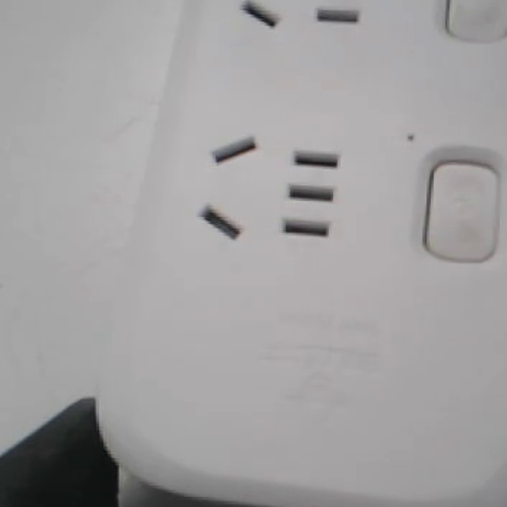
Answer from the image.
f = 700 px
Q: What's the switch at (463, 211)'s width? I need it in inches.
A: 0.4 inches
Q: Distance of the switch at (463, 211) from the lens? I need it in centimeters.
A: 10.6 centimeters
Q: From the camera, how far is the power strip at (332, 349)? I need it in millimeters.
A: 99 millimeters
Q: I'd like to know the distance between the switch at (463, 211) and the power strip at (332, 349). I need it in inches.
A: 1.1 inches
